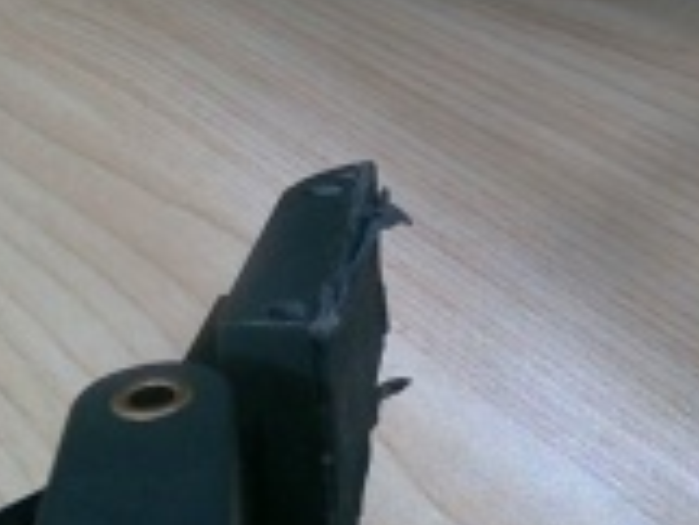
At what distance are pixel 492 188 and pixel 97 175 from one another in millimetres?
91

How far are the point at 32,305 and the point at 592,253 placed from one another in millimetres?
116

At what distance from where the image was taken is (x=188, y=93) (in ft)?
0.737

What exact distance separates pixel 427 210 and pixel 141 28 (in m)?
0.096

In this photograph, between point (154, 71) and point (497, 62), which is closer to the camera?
point (497, 62)

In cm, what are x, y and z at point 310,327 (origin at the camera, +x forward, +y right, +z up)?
(7.4, -0.3, -0.5)

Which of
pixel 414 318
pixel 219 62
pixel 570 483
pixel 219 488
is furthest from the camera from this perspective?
pixel 219 62

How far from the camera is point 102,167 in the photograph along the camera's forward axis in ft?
0.724

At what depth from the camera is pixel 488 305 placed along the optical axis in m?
0.177

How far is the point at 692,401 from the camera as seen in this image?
6.20 inches

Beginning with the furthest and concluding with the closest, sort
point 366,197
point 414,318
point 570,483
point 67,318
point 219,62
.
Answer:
point 219,62
point 67,318
point 414,318
point 570,483
point 366,197

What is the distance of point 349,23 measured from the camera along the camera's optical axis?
8.71 inches

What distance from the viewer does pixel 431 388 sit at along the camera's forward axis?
0.567 feet

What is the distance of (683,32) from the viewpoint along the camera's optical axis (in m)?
0.193

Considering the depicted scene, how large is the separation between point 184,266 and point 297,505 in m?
0.128

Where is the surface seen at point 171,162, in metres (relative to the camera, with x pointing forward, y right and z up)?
(0.216, -0.039, 0.023)

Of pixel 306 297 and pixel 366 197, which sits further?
pixel 366 197

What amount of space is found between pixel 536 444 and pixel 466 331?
0.082 ft

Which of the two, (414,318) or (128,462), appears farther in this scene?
(414,318)

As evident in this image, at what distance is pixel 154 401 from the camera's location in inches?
2.93

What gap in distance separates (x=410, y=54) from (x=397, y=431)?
87mm

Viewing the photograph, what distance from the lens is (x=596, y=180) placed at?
18.3cm

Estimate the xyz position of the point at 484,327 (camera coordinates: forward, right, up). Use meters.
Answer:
(0.175, 0.025, -0.012)
